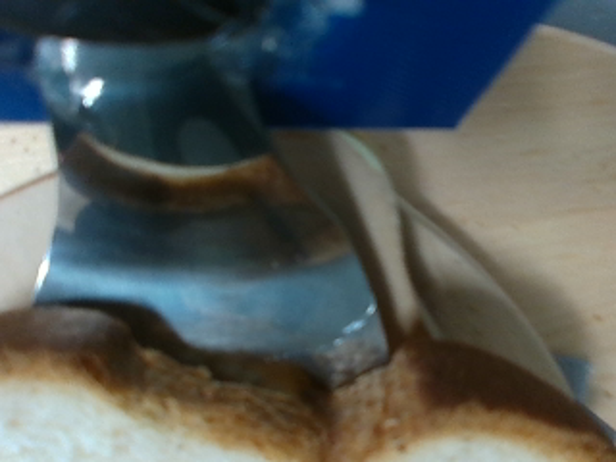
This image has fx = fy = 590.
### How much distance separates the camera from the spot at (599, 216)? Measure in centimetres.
11

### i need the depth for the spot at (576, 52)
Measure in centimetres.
10

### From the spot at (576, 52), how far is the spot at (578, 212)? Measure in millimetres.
28

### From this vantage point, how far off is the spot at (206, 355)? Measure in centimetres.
7

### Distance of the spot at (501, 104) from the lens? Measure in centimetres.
10

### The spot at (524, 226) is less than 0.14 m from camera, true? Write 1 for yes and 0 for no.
1

